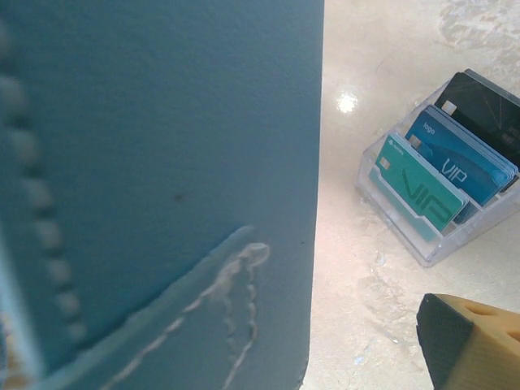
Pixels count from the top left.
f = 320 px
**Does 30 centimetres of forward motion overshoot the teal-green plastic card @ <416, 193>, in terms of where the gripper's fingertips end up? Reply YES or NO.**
YES

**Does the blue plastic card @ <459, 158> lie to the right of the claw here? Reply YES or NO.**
YES

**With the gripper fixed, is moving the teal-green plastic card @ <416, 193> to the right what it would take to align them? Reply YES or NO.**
NO

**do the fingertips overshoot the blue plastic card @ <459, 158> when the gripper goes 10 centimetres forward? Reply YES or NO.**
NO

